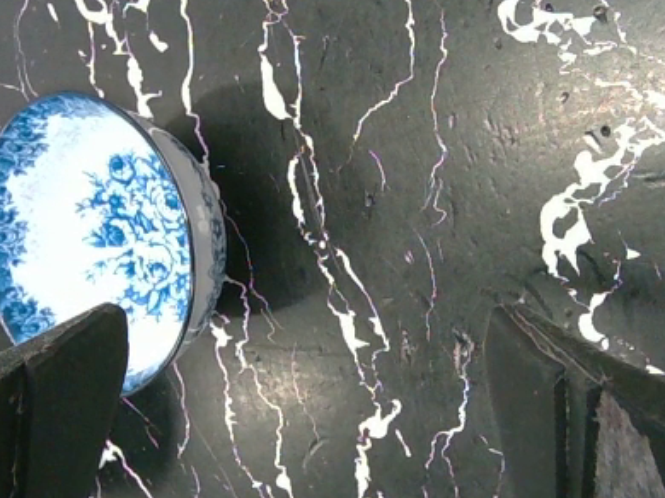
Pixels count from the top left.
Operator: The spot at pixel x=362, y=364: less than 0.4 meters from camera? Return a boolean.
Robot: True
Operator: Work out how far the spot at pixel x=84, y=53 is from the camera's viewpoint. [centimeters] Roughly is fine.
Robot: It's 32 centimeters away.
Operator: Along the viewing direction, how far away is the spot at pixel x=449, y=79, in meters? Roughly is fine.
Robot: 0.23 meters from the camera.
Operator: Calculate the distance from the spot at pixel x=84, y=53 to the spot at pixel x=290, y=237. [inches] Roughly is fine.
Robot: Somewhere around 5 inches.
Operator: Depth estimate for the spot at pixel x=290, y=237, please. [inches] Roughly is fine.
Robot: It's about 11 inches away.
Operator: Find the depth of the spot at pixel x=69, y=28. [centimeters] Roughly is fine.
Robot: About 32 centimeters.
